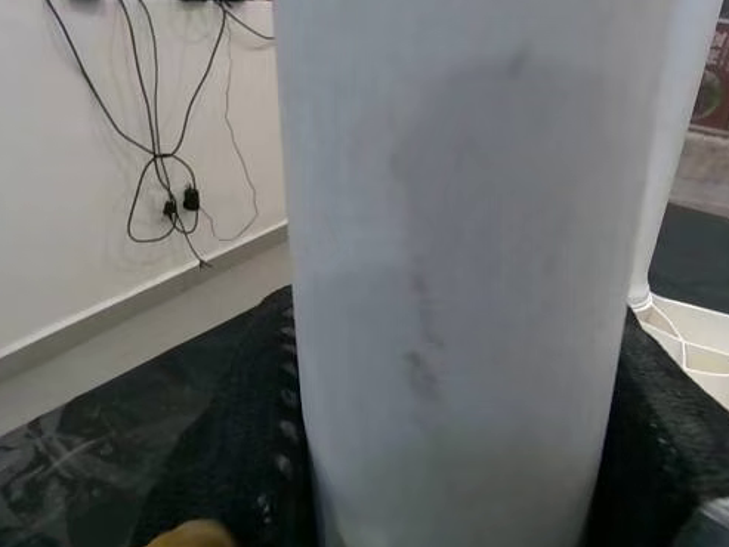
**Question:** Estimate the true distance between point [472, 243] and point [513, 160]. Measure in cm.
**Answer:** Around 0.8 cm.

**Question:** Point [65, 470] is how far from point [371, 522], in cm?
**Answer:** Around 24.9 cm.

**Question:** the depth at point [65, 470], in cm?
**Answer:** Around 26.4 cm.

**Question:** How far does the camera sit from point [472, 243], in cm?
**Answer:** Around 5.3 cm.

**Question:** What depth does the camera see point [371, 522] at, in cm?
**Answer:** Around 6.1 cm.

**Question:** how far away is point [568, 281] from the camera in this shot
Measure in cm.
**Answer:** Around 5.4 cm.

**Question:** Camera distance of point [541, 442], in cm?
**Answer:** Around 5.7 cm.

